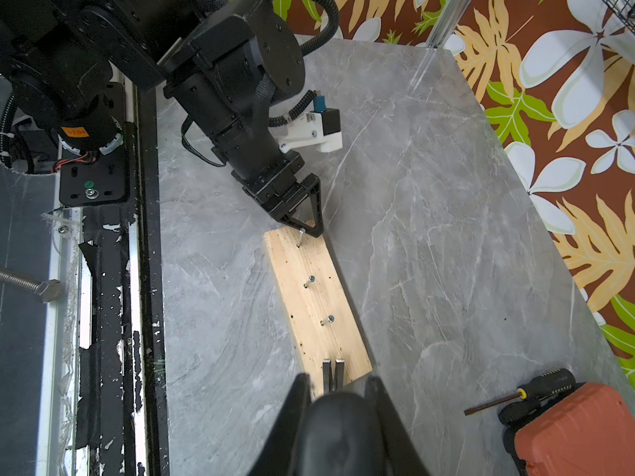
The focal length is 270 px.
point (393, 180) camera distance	49.4 cm
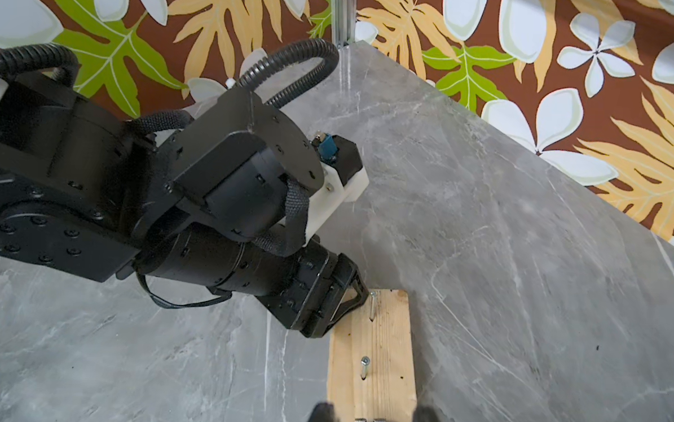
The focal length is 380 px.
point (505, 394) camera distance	36.2 cm
